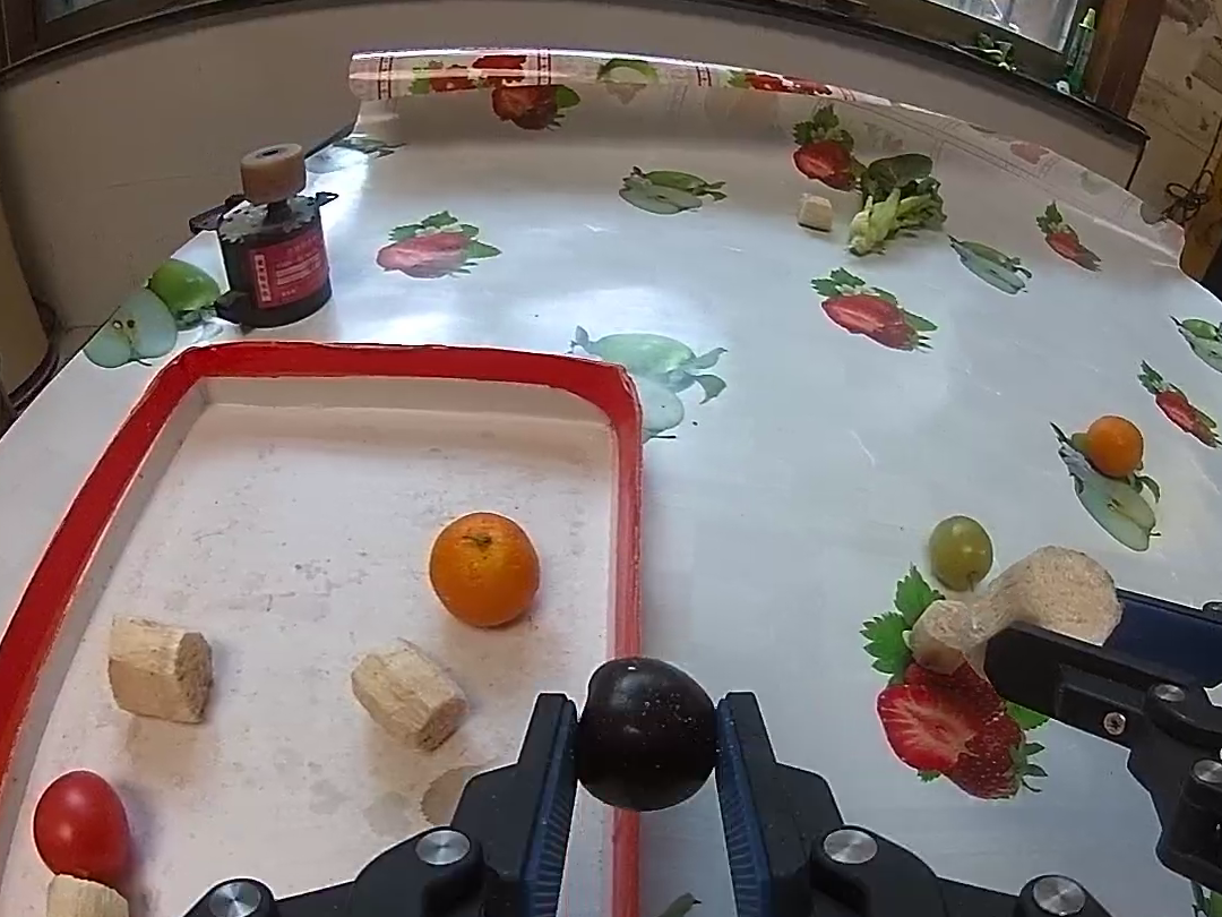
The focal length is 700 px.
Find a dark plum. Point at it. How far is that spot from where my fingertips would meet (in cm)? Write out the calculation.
Where the fingertips would meet: at (641, 716), depth ≈ 13.1 cm
Dark plum: at (647, 755), depth ≈ 11.3 cm
Forward = object depth - fingertip depth = 11.3 - 13.1 = -1.8 cm
Right of the fingertips ≈ 0.1 cm
Down from the fingertips ≈ 0.2 cm
Straight-line distance = sqrt(forward^2 + right^2 + down^2) = sqrt((-1.8)^2 + 0.1^2 + 0.2^2) = 1.8 cm
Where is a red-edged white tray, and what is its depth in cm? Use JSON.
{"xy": [407, 356], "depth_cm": 27.1}
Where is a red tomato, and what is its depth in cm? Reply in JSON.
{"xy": [82, 825], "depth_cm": 13.1}
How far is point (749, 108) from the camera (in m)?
0.528
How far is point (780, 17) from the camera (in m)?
1.010
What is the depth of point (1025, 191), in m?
0.567
